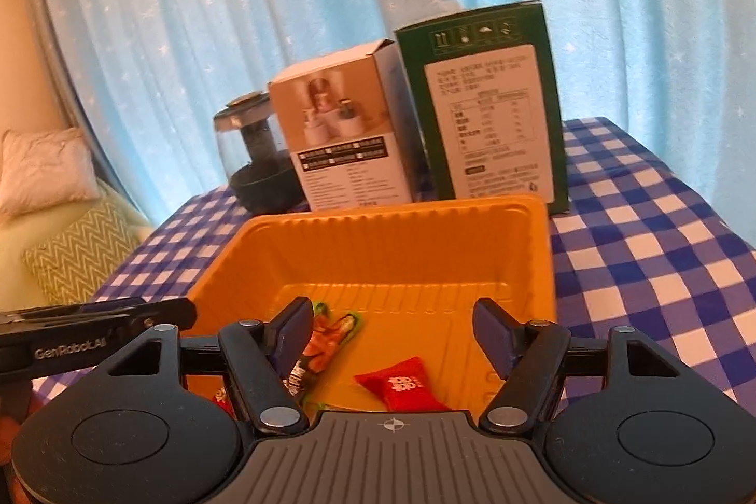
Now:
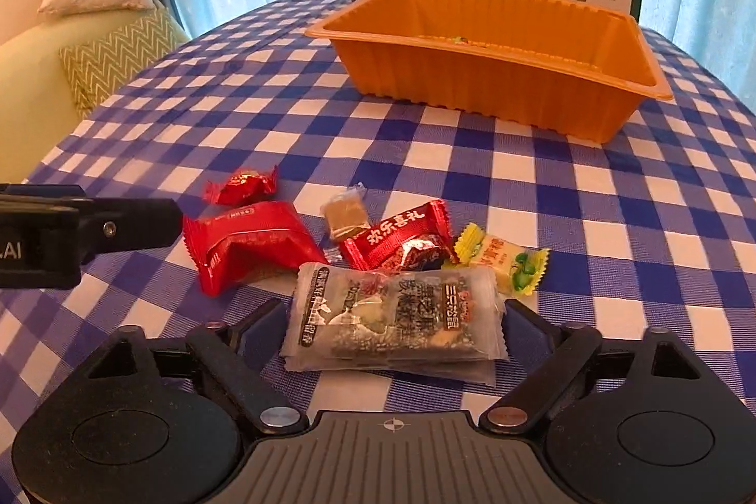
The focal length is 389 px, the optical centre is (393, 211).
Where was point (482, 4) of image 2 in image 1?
[341, 238]
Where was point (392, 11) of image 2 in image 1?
[240, 279]
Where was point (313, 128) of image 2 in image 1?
hidden
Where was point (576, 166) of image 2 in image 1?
out of view
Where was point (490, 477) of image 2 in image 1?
on the gripper
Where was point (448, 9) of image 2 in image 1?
[307, 249]
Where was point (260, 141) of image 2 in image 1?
hidden
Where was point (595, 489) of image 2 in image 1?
on the gripper
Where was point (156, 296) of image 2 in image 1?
out of view
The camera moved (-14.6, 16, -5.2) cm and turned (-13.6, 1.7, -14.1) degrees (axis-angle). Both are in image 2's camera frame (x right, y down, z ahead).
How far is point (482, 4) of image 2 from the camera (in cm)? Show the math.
Match in image 1: (341, 238)
Lens distortion: too large to triangulate
Depth by eye ≈ 37.4 cm
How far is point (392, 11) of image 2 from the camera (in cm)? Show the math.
Match in image 1: (240, 279)
Lens distortion: too large to triangulate
Depth by eye ≈ 37.3 cm
